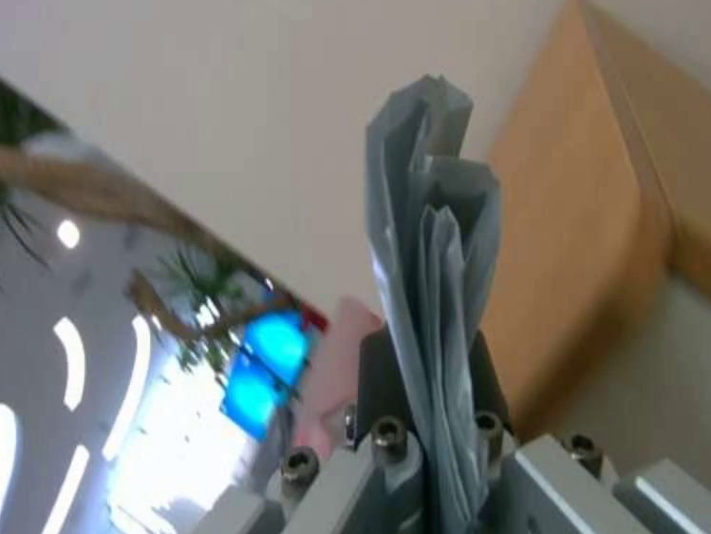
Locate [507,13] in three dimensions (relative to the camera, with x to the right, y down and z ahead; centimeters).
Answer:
(15.2, -18.9, 45.5)

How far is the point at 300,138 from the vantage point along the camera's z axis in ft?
1.886

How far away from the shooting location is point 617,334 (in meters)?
0.153

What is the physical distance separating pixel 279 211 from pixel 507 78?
0.313 meters

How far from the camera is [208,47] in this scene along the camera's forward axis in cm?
56.6

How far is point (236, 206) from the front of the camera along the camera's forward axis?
0.644m

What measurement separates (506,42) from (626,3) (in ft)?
0.366

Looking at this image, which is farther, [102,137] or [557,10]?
[102,137]

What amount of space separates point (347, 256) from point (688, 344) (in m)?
0.488

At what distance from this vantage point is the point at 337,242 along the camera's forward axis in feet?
2.023

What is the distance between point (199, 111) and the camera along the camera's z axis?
1.977ft

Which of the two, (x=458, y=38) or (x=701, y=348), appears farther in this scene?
(x=458, y=38)

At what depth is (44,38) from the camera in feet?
2.069

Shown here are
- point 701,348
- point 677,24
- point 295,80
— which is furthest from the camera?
point 295,80

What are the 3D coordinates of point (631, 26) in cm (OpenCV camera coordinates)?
(26.3, -17.2, 42.4)

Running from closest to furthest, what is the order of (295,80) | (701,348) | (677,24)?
(701,348) < (677,24) < (295,80)

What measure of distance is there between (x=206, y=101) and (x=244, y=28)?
93 millimetres

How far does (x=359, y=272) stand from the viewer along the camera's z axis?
0.623 meters

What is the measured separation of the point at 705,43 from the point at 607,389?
0.397 meters

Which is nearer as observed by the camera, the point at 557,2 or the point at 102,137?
the point at 557,2

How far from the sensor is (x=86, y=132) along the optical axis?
0.670 m

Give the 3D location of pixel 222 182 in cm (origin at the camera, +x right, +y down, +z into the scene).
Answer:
(-17.8, -8.5, 63.6)

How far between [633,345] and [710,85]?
1.309 ft
